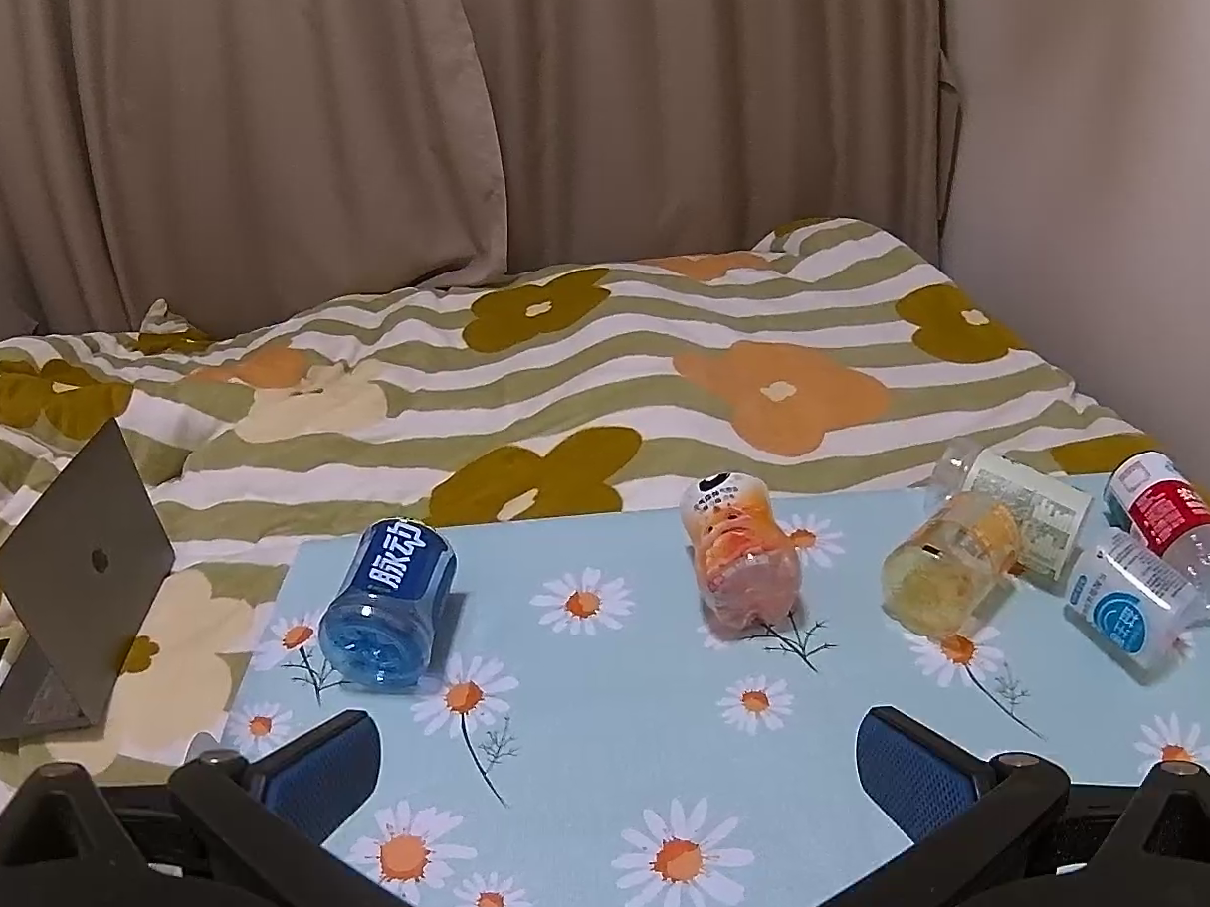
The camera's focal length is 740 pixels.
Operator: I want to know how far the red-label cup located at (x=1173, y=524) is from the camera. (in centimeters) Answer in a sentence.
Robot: Relative to the camera, the red-label cup located at (x=1173, y=524) sits at a depth of 39.7 centimeters.
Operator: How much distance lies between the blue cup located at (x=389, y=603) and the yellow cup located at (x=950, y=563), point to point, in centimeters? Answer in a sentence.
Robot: Taking depth into account, the blue cup located at (x=389, y=603) and the yellow cup located at (x=950, y=563) are 30.9 centimeters apart.
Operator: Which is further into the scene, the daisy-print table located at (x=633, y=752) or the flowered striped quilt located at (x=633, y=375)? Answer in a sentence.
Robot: Of the daisy-print table located at (x=633, y=752) and the flowered striped quilt located at (x=633, y=375), the one with the larger depth is the flowered striped quilt.
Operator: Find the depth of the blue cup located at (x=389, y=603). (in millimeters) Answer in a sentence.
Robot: The blue cup located at (x=389, y=603) appears at a camera distance of 392 millimeters.
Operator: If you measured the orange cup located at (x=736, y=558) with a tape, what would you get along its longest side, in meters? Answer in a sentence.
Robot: The span of the orange cup located at (x=736, y=558) along its longest direction is 0.093 meters.
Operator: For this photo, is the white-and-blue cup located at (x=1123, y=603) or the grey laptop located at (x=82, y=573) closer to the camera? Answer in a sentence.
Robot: Of the two, the white-and-blue cup located at (x=1123, y=603) and the grey laptop located at (x=82, y=573), the one nearest the camera is the white-and-blue cup.
